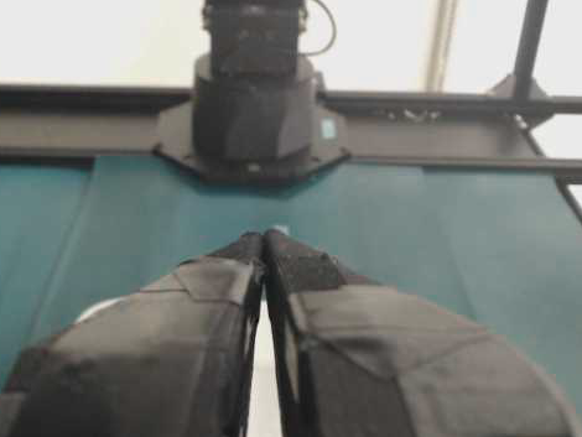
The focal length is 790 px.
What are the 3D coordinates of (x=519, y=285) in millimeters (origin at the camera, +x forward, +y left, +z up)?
(544, -156, -46)

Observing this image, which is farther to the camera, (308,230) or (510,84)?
(510,84)

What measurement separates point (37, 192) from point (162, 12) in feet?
2.277

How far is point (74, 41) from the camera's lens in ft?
4.175

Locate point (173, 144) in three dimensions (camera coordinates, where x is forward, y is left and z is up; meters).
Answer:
(0.682, 0.102, 0.065)

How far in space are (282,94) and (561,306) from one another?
0.261 meters

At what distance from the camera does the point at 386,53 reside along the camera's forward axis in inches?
50.97

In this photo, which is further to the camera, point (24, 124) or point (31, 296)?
point (24, 124)

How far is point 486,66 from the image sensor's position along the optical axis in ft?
4.298

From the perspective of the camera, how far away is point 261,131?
25.12 inches

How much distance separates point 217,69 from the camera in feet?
2.018

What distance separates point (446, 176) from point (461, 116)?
12.4 centimetres

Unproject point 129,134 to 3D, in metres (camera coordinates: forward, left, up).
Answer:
(0.724, 0.150, 0.078)

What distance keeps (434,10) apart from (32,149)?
78.2cm

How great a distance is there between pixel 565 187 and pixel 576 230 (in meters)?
0.071

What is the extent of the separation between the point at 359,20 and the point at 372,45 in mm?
47

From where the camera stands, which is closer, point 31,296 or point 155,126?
point 31,296

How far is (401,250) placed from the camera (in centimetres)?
56.1

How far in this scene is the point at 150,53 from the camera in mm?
1290

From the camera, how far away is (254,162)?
0.650 m

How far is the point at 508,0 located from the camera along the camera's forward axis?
1.257m
